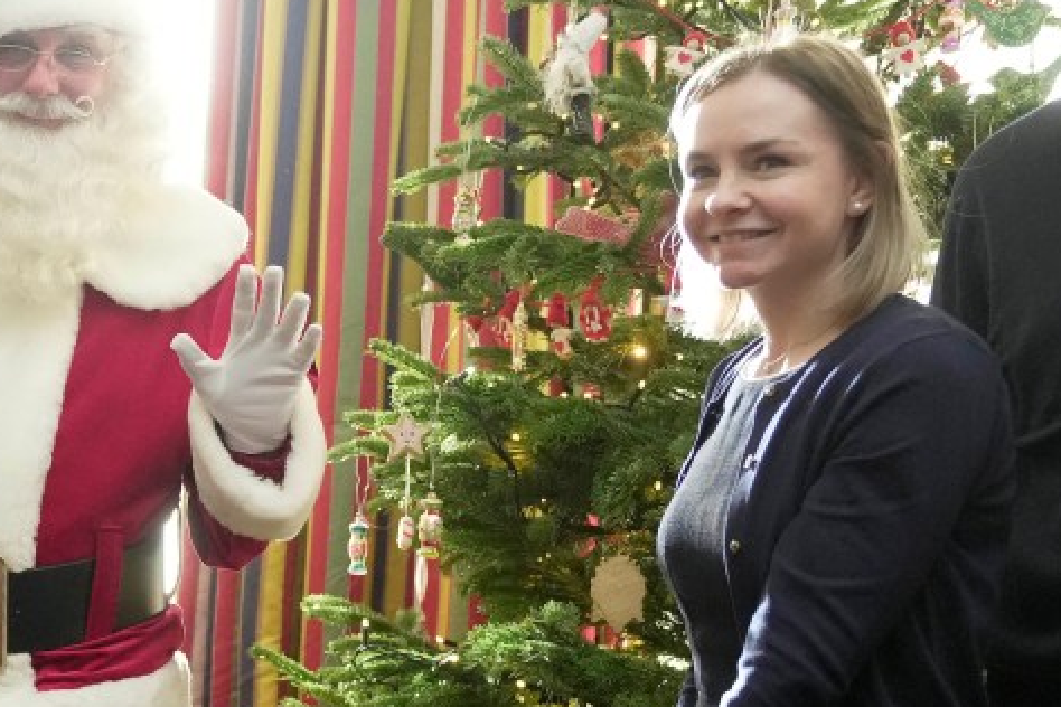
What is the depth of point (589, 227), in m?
2.740
